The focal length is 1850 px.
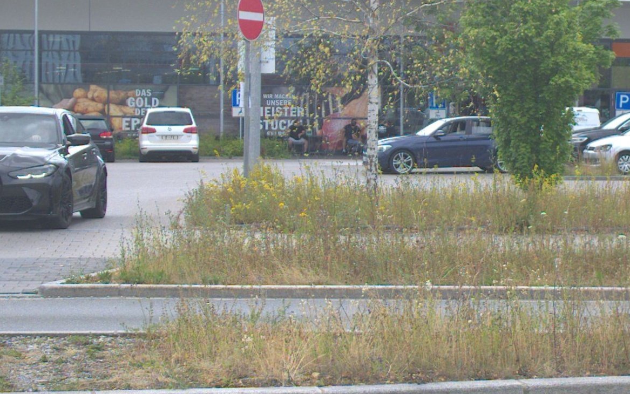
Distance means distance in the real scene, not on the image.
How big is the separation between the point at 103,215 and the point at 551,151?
8.28m

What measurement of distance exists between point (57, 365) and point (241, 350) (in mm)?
1029

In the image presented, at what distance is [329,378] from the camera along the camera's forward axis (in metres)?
9.48

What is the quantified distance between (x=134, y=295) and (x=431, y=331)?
5770mm

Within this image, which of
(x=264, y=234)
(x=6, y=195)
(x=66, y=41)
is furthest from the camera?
(x=66, y=41)

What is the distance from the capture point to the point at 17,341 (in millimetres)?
11208

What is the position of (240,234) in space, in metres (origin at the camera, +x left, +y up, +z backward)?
(0.70, -0.35, -17.40)

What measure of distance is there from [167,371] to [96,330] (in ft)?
10.2

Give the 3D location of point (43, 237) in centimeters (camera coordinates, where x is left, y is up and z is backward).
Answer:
(295, -44, -2022)

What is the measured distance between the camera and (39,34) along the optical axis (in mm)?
68084

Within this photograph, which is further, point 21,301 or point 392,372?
point 21,301

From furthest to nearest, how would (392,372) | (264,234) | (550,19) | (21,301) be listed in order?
(550,19) → (264,234) → (21,301) → (392,372)

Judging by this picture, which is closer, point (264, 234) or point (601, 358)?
point (601, 358)

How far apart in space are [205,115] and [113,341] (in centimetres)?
4561

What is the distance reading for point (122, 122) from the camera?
68323 millimetres

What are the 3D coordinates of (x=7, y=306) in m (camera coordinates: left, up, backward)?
(2.40, -0.85, -14.53)

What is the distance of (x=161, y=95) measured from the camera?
6873 centimetres

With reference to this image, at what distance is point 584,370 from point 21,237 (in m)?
11.5

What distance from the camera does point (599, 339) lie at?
1007 centimetres

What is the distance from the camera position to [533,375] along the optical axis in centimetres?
962

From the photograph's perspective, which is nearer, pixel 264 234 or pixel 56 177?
pixel 264 234

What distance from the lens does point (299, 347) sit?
34.1 ft

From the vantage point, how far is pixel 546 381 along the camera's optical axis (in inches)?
376
